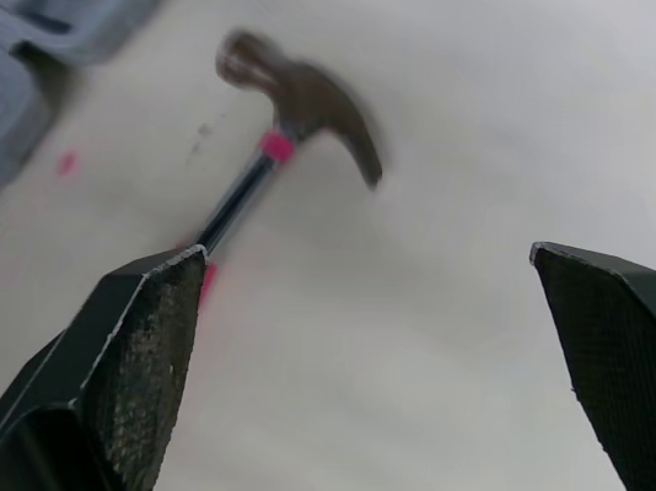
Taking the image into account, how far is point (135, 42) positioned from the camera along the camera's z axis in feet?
0.57

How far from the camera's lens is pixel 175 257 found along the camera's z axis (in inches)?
3.37

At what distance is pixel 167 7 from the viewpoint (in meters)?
0.18

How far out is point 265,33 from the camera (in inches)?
7.22

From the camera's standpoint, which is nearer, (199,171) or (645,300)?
(645,300)

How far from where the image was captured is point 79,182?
0.550ft

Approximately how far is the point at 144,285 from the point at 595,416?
0.08 meters

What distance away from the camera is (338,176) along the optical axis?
0.572 ft

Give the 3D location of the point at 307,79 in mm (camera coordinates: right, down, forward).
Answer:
(-8, -63, 178)

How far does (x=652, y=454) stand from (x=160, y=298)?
7.5 cm

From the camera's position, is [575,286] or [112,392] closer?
[112,392]

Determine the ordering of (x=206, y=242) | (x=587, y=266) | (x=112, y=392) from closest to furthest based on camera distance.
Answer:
(x=112, y=392) → (x=587, y=266) → (x=206, y=242)

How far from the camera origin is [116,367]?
2.42 inches

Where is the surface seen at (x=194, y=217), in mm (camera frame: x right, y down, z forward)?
(-47, -10, 168)

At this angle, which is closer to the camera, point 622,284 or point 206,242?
point 622,284

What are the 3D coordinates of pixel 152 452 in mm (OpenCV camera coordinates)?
(-26, 31, 72)

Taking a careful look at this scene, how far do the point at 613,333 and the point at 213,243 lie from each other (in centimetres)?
12.5

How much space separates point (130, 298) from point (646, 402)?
0.07 meters

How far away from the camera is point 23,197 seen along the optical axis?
0.16 m

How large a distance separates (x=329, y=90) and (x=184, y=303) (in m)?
0.12

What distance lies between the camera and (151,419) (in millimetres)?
72

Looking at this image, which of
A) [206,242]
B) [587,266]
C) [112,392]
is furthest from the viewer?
[206,242]
